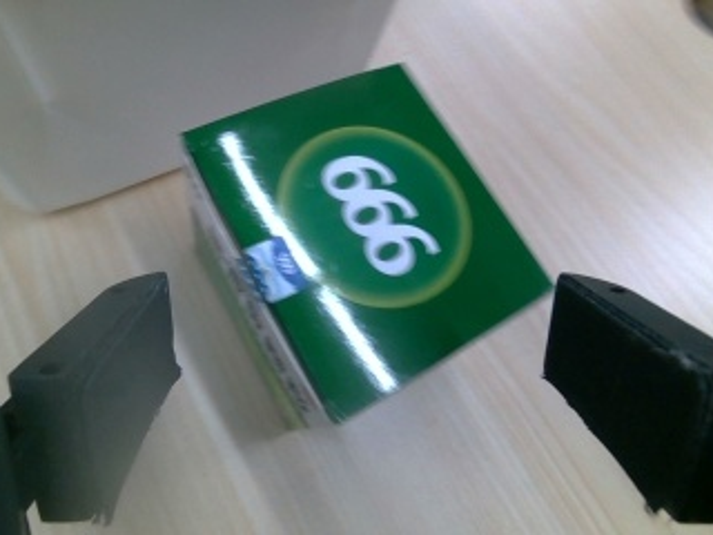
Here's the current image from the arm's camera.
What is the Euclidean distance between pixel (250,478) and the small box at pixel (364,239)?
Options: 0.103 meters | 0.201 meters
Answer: 0.103 meters
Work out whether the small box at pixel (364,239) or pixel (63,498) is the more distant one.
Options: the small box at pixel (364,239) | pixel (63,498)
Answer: the small box at pixel (364,239)
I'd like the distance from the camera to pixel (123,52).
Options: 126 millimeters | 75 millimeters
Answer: 126 millimeters
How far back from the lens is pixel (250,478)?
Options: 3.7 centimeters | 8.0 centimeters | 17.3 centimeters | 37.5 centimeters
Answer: 17.3 centimeters
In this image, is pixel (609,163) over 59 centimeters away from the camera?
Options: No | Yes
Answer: No
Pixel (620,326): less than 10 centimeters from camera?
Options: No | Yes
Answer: Yes
